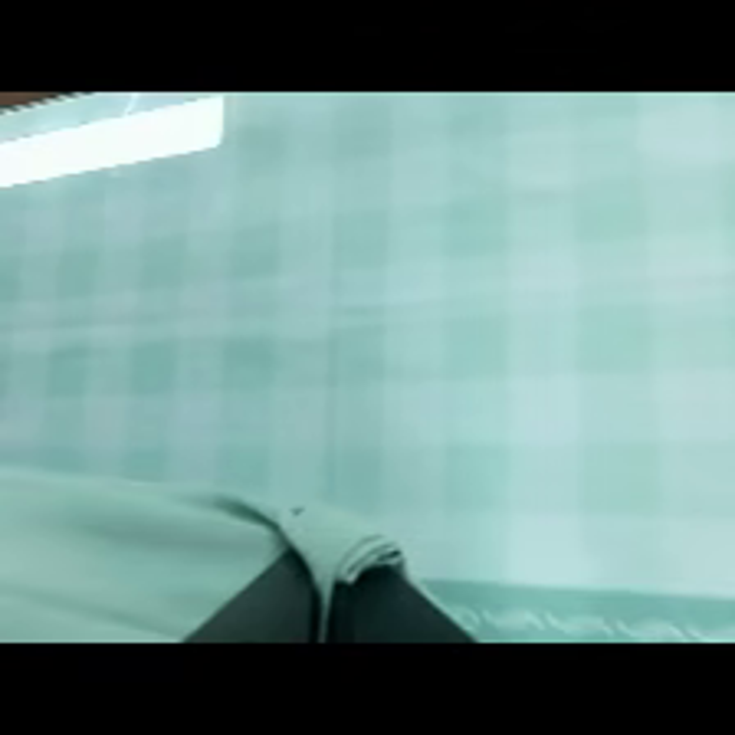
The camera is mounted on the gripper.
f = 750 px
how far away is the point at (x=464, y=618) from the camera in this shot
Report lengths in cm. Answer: approximately 39.7 centimetres
